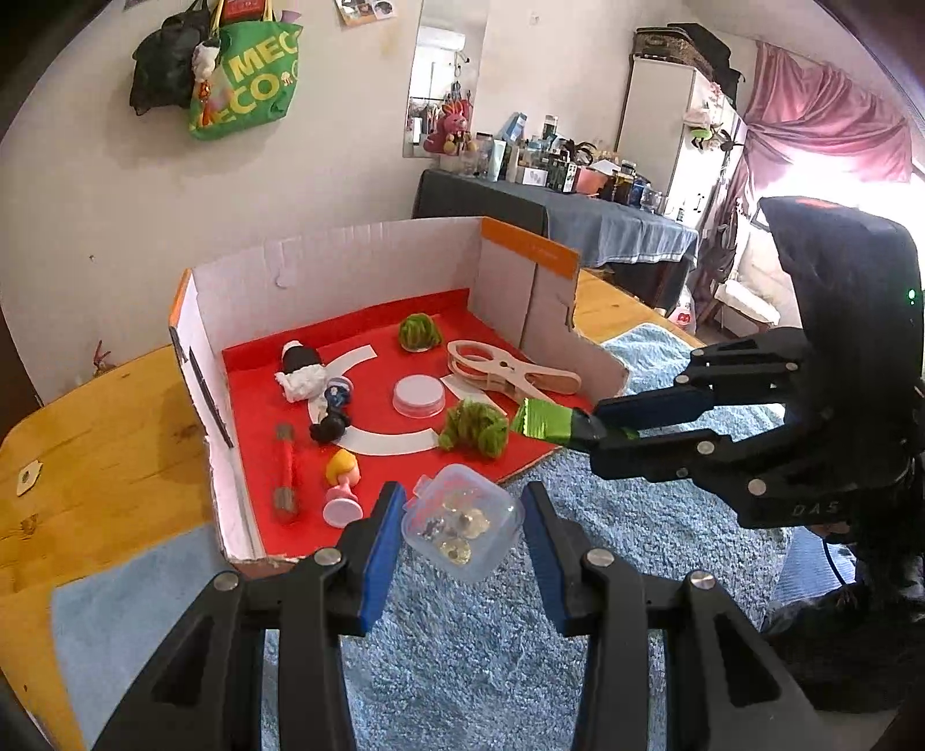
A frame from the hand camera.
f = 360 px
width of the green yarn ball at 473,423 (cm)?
Somewhere near 3.0 cm.
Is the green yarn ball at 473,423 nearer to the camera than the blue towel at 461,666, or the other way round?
I'd say the blue towel.
